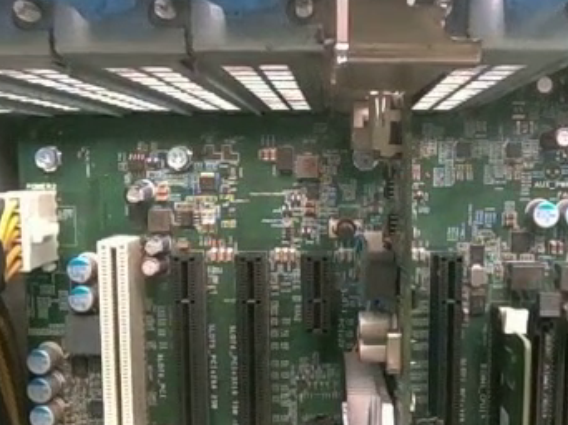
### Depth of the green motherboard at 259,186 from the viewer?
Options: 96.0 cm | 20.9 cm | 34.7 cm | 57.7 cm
20.9 cm

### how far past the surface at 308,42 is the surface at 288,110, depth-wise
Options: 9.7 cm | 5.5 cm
9.7 cm

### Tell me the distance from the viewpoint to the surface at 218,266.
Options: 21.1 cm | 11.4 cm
21.1 cm

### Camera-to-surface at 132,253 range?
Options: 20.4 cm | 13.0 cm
20.4 cm

